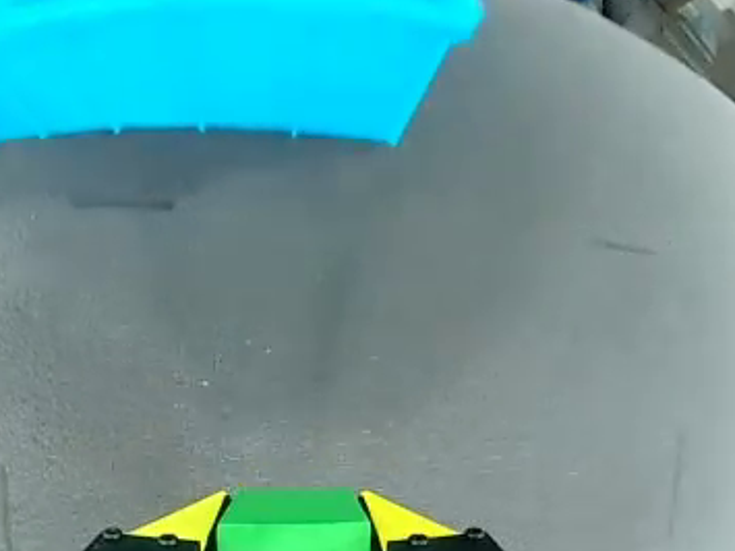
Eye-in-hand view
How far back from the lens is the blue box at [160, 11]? It's roughly 3.4 inches from the lens.
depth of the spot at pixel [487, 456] Close to 5.5 inches.
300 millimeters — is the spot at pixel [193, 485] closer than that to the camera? yes
